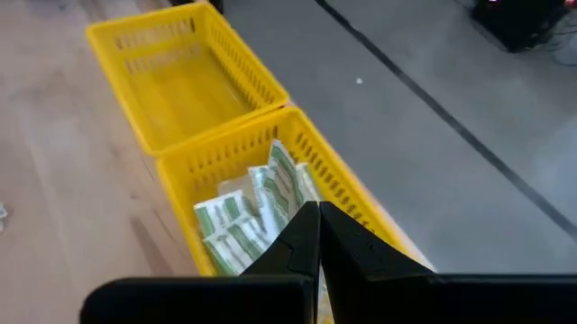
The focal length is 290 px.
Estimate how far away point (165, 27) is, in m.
0.280
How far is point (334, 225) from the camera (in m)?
0.083
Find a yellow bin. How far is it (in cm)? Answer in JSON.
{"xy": [193, 84], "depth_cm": 30.3}
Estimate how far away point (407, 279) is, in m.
0.041
